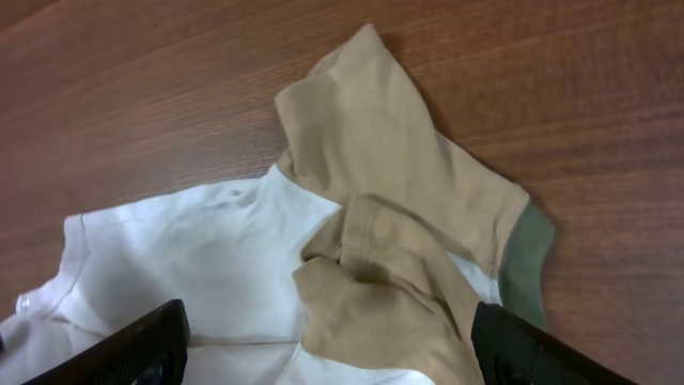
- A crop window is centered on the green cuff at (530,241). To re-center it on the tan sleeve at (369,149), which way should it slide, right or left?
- left
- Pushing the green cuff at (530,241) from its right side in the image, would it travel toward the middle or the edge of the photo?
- the middle
